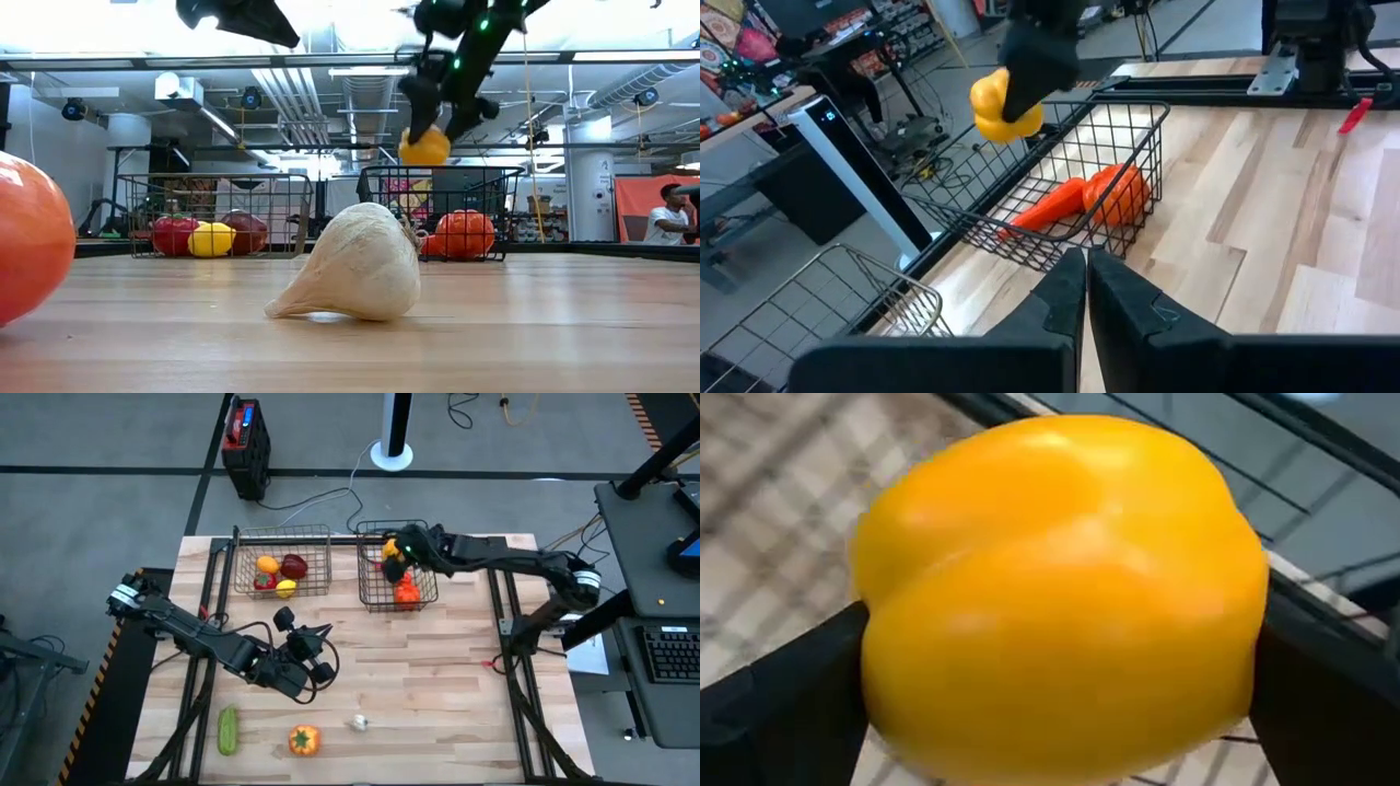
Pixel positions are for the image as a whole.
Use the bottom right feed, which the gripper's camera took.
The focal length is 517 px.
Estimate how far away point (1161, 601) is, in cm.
8.3
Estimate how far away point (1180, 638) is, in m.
0.084
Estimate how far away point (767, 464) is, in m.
0.321
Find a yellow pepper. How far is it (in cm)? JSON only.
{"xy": [1061, 601], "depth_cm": 8.1}
